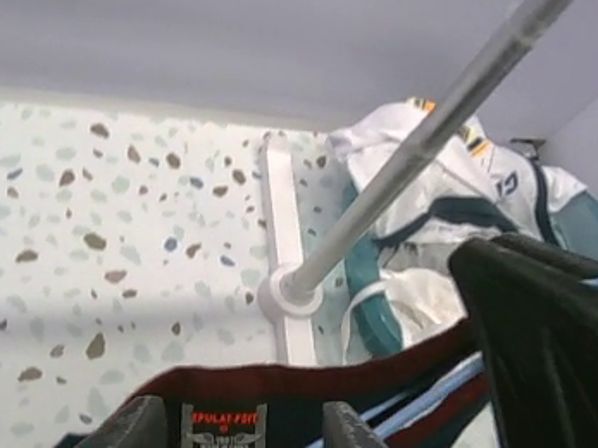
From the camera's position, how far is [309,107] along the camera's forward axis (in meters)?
0.83

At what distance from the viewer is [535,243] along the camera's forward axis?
185 millimetres

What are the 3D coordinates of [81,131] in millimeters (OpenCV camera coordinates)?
(-213, -89, 666)

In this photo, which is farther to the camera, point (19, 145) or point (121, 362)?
point (19, 145)

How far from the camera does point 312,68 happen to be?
0.77m

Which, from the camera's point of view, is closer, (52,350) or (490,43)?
(490,43)

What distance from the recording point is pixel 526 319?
16.9cm

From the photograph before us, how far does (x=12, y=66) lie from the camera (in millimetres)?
664

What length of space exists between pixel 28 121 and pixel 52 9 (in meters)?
0.10

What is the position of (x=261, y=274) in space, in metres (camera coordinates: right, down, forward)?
(-0.038, 0.051, 0.666)

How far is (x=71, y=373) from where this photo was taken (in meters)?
0.54

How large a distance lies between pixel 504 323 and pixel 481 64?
26.0 centimetres

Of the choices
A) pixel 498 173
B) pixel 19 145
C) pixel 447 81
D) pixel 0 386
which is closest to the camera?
pixel 0 386

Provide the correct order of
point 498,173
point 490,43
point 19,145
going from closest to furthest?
point 490,43 < point 19,145 < point 498,173

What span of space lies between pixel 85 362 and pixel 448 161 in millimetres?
402

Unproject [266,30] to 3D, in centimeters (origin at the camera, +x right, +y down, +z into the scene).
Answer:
(-3.4, -19.5, 70.7)

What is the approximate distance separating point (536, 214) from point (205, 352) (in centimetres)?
43.7

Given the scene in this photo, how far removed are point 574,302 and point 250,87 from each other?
0.66m

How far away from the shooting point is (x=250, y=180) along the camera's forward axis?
2.374 feet

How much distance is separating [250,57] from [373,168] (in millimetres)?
187

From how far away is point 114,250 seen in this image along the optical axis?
0.61m

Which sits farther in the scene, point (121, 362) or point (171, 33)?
point (171, 33)

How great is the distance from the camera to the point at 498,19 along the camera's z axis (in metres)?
0.77
